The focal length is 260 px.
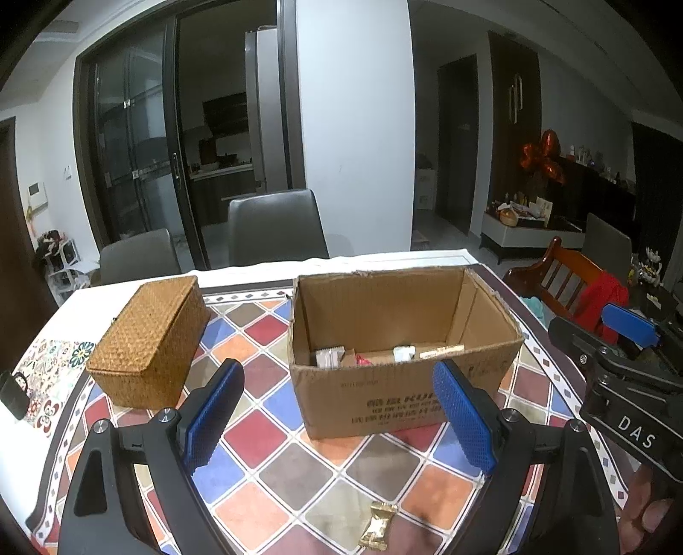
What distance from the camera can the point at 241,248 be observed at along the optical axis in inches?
39.64

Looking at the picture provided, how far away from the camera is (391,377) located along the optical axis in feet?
0.704

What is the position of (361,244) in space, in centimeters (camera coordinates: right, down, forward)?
(13.6, -26.7, 152.0)

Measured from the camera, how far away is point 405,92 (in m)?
1.046

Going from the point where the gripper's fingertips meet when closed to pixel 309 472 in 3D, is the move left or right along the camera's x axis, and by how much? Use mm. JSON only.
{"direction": "left", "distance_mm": 33}

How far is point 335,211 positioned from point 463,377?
54.35 inches

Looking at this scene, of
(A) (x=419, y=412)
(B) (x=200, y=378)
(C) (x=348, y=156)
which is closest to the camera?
(A) (x=419, y=412)

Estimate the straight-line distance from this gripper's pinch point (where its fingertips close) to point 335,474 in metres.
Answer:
0.214

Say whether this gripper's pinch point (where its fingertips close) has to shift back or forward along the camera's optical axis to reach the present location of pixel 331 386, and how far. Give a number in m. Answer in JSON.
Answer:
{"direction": "forward", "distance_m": 0.087}

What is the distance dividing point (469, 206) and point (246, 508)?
306.8 centimetres

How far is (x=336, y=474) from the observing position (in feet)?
0.819

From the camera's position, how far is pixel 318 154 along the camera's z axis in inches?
47.52

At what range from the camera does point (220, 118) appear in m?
2.663

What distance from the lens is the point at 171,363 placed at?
0.333 meters

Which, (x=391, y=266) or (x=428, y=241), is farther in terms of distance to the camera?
(x=428, y=241)

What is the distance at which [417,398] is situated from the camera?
240mm

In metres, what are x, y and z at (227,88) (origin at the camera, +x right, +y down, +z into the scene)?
(-1.414, -2.577, 2.392)

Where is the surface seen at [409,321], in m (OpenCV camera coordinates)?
(0.104, 0.046, 0.373)

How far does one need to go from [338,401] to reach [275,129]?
1.446 meters

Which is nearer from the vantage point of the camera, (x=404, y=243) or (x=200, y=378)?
(x=200, y=378)

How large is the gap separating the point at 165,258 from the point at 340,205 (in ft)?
3.068

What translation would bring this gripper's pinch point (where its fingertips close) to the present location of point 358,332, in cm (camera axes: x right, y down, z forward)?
(3.0, 2.7, 24.7)

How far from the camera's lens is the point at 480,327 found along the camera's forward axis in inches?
11.89

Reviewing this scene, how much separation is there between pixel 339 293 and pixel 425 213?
3405 millimetres

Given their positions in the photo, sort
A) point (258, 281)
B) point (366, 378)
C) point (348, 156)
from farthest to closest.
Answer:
point (348, 156)
point (258, 281)
point (366, 378)

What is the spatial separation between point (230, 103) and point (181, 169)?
220.6cm

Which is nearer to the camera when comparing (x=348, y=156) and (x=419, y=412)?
(x=419, y=412)
